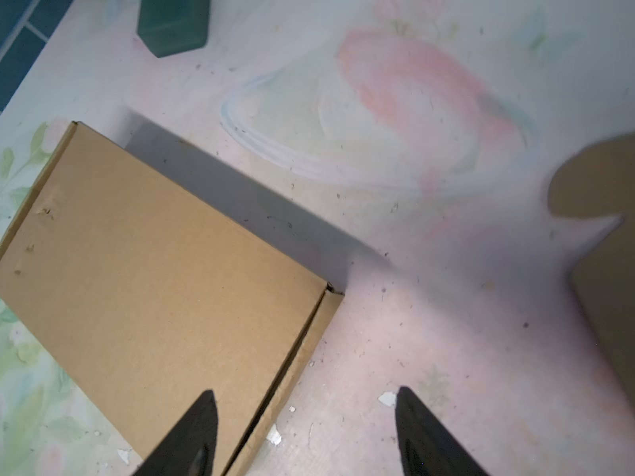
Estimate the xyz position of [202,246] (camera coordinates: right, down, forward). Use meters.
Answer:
(-0.084, 0.006, 0.191)

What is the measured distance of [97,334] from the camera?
19.3 cm

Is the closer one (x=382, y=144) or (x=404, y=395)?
(x=404, y=395)

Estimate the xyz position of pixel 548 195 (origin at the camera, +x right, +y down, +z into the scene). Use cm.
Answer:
(16.7, -2.9, 20.7)

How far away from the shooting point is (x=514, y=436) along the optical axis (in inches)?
7.12

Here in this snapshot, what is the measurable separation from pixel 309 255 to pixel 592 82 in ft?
0.81

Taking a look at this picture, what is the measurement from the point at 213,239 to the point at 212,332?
6.1cm

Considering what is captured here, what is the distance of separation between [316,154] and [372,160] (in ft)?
0.17

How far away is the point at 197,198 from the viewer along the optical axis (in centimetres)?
20.0

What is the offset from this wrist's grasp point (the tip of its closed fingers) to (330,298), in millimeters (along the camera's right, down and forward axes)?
(15, -18, 79)

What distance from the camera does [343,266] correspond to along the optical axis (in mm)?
223

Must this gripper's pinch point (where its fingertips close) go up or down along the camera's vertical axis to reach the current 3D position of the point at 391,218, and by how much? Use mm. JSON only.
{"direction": "up", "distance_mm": 68}

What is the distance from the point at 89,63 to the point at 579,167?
1.684ft

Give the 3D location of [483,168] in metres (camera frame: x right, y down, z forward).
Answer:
(0.128, -0.050, 0.219)

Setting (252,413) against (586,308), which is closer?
(252,413)

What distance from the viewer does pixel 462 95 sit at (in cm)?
23.4

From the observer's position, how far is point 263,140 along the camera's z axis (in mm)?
260

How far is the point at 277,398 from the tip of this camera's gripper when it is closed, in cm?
8.3

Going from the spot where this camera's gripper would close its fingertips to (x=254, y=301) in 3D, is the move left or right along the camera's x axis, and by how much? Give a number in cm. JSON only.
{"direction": "left", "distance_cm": 3.6}

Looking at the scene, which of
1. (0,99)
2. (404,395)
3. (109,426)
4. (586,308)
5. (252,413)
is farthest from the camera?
(0,99)

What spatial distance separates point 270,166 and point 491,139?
0.18 metres

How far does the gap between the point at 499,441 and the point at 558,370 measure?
0.06 m

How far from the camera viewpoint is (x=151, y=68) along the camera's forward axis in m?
0.31

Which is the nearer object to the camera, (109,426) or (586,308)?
(586,308)

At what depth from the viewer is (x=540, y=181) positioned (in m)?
0.21

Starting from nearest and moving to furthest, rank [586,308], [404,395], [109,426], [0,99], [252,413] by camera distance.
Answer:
[404,395] → [252,413] → [586,308] → [109,426] → [0,99]

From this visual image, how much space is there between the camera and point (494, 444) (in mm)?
182
